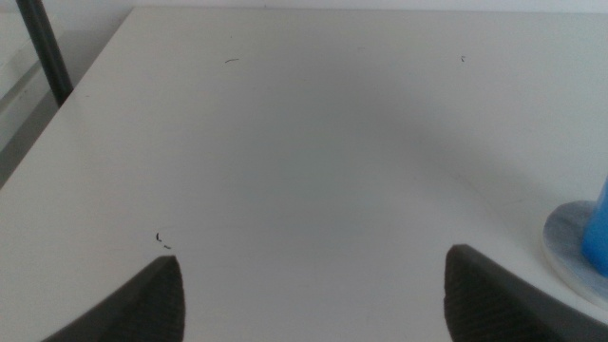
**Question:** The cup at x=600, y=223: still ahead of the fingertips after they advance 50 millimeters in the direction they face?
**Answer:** yes

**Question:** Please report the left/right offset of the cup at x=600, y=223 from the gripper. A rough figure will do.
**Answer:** 175 millimeters right

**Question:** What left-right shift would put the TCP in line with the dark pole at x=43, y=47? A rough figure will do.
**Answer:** 231 millimeters left

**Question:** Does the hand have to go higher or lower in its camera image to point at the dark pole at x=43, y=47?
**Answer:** up

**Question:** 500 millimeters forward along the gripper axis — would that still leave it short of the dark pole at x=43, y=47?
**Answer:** no

